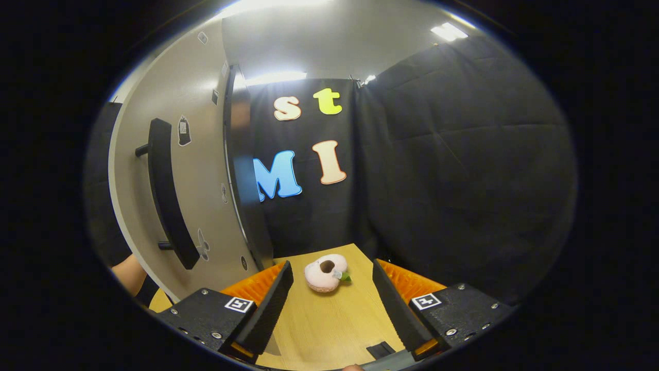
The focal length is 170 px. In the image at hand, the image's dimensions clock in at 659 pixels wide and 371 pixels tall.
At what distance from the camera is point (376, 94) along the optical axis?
0.882m

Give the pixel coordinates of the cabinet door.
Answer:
[195,170]

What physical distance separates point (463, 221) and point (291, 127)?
3.625 ft

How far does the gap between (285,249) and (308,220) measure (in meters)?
0.256

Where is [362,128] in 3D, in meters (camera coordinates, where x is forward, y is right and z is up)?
(0.997, 0.213, 0.455)

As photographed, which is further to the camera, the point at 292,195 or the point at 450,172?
the point at 292,195

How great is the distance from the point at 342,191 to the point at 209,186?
80.8 centimetres

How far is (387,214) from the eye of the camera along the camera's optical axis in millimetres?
879

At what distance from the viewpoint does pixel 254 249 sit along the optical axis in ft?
1.296

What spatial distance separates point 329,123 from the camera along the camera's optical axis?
100.7cm

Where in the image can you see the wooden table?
(329, 319)

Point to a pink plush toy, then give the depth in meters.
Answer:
(325,272), 0.530 meters

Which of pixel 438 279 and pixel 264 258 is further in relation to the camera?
pixel 438 279

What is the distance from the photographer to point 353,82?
1055mm

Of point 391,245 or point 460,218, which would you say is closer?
point 460,218

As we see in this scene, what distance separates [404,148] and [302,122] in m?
0.650

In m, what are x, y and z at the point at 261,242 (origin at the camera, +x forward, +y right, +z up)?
(0.504, -0.236, -0.207)

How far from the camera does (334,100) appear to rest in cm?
102.7

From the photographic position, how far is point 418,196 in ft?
2.373

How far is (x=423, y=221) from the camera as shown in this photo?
70.0 cm
